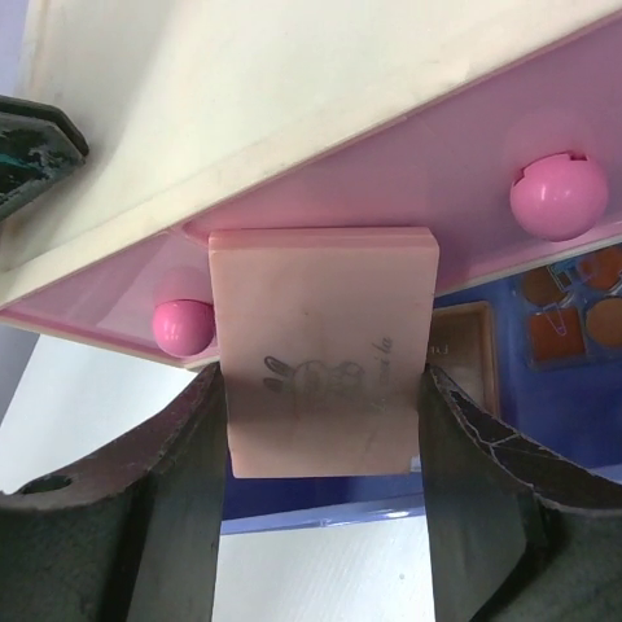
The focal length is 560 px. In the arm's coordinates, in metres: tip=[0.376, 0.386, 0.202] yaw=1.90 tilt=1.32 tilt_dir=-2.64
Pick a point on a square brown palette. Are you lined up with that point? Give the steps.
Square brown palette: pixel (618, 303)
Going straight down, the gripper lands at: (325, 376)
Error right in the picture ≈ 0.065 m
Error up in the picture ≈ 0.042 m
Picture right, in the arm's axes = (cos(yaw), sin(yaw)) = (cos(1.90), sin(1.90)) = (-0.323, 0.946)
Picture up, in the arm's axes = (-sin(yaw), cos(yaw)) = (-0.946, -0.323)
Move = error right × picture right + error up × picture up = 0.065 × (-0.323, 0.946) + 0.042 × (-0.946, -0.323) = (-0.061, 0.048) m
Goal = tip + move = (0.376, 0.386) + (-0.061, 0.048) = (0.315, 0.434) m
Distance to move = √((-0.061)² + 0.048²) = 0.078 m
Lined up (within 0.02 m)? 0.078 ≥ 0.02, so no
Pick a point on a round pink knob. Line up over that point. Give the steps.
Round pink knob: pixel (561, 188)
Going straight down, the gripper lands at: (325, 376)
Error right in the picture ≈ 0.067 m
Error up in the picture ≈ 0.028 m
Picture right, in the arm's axes = (cos(yaw), sin(yaw)) = (cos(1.90), sin(1.90)) = (-0.323, 0.946)
Picture up, in the arm's axes = (-sin(yaw), cos(yaw)) = (-0.946, -0.323)
Move = error right × picture right + error up × picture up = 0.067 × (-0.323, 0.946) + 0.028 × (-0.946, -0.323) = (-0.048, 0.054) m
Goal = tip + move = (0.376, 0.386) + (-0.048, 0.054) = (0.328, 0.440) m
Distance to move = √((-0.048)² + 0.054²) = 0.072 m
Lined up before the move (within 0.02 m)? 0.072 ≥ 0.02, so no
